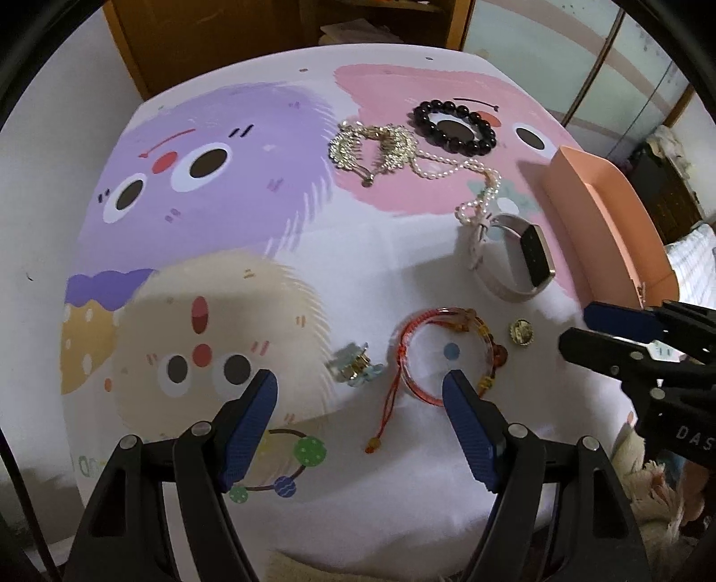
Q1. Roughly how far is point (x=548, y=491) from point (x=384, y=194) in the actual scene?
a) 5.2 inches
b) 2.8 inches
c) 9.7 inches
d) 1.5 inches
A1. c

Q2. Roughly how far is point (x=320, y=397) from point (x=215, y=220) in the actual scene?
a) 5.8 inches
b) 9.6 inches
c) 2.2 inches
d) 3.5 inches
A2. a

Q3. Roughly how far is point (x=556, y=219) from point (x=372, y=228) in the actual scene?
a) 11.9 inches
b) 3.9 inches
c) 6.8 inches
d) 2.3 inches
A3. c

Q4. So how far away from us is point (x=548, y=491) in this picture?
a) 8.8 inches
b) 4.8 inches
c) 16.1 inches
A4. b

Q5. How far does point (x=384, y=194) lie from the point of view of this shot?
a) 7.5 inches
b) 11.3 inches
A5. a

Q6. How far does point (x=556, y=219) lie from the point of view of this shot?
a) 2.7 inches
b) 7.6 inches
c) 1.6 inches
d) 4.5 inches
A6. b

